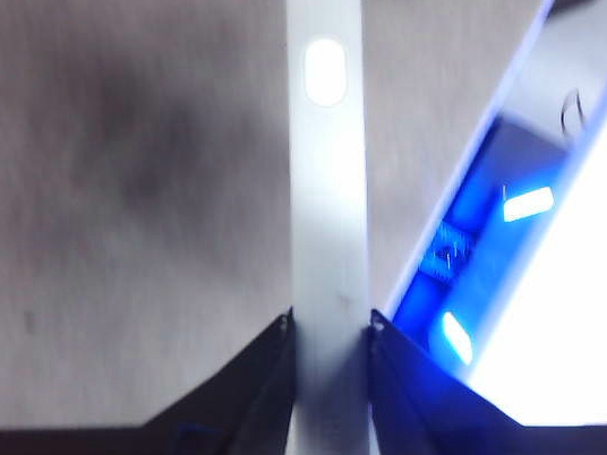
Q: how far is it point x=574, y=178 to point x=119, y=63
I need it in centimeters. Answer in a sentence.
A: My estimate is 23.1 cm.
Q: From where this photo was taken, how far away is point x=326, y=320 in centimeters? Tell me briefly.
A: Depth: 11.4 cm.
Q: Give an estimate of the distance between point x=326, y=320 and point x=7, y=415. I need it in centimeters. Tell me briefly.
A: 21.8 cm or so.
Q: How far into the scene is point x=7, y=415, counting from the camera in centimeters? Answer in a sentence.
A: I'd say 25.9 cm.
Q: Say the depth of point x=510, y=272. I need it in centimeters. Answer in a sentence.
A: I'd estimate 25.8 cm.
